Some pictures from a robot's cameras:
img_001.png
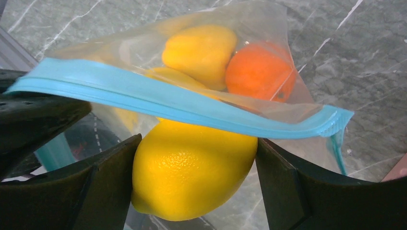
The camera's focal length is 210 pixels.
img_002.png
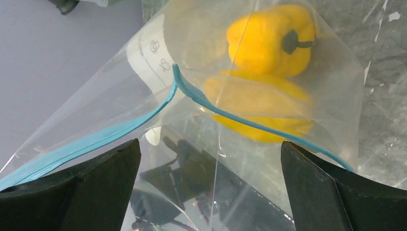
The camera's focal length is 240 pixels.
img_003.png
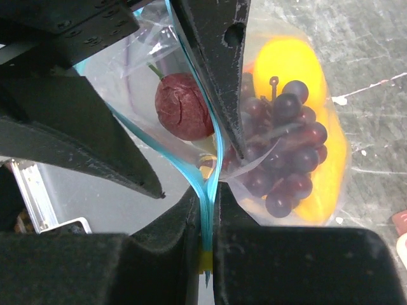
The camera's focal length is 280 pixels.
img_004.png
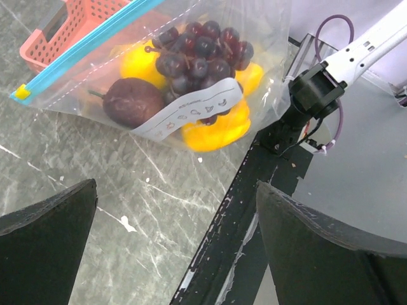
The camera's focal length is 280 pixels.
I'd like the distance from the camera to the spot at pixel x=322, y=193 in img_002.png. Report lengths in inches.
3.4
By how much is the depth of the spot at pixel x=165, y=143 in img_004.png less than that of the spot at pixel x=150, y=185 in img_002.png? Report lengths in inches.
3.0
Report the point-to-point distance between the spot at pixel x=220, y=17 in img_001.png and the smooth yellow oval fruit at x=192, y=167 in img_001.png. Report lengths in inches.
9.8
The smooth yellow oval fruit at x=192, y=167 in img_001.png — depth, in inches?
4.2
